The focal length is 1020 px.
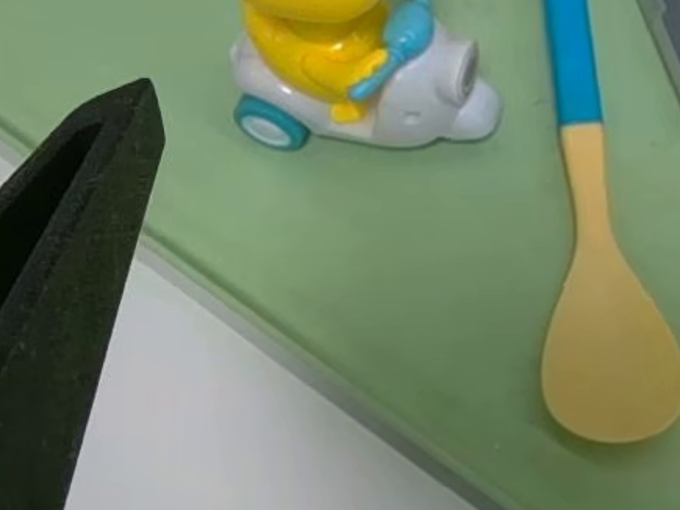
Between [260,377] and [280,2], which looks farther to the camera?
[260,377]

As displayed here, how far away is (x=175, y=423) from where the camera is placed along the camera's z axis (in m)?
0.321

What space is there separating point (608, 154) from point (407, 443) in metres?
0.114

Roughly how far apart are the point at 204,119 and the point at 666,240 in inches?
6.52

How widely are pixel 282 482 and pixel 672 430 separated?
0.114 m

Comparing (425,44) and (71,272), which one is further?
(425,44)

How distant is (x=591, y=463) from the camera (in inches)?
11.30

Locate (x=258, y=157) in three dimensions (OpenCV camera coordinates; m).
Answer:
(-0.027, -0.034, 0.354)

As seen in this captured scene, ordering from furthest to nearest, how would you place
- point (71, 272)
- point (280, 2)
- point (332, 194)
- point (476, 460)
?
point (332, 194), point (476, 460), point (280, 2), point (71, 272)

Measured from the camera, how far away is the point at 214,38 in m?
0.380

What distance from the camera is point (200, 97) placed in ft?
1.211

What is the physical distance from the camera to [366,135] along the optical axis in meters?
0.329

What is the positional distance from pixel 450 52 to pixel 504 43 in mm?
55

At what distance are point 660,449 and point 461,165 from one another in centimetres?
11.1

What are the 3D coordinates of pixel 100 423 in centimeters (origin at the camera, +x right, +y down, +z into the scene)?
(-7.1, 5.0, 32.6)

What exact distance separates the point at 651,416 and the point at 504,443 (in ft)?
0.141

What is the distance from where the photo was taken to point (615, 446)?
288 millimetres

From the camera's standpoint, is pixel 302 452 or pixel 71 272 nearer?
pixel 71 272

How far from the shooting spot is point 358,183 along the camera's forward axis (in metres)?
0.342

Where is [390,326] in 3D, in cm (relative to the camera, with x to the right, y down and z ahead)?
(1.6, 2.2, 31.8)

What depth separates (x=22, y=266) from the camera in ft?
0.310

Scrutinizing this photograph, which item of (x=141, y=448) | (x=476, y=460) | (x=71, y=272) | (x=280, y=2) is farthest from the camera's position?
(x=141, y=448)

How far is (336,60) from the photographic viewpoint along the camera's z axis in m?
0.300
